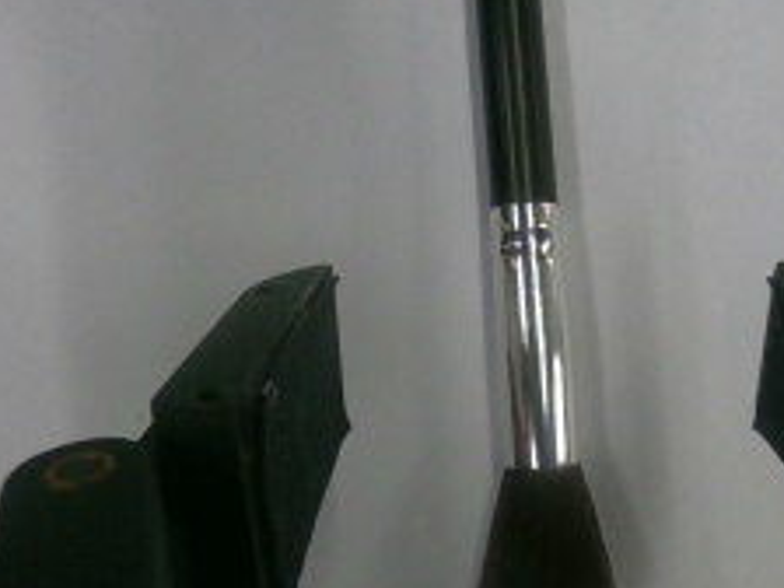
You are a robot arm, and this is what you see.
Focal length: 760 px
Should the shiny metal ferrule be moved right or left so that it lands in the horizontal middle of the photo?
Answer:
left
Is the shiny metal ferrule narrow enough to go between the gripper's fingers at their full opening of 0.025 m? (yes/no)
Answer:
yes
